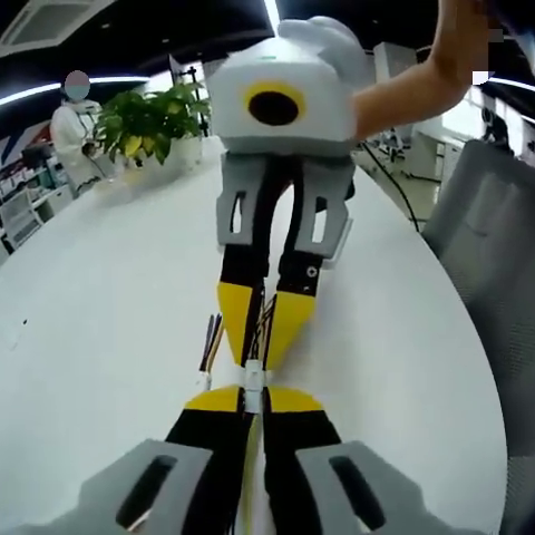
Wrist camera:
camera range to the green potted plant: 47 cm
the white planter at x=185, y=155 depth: 59 cm
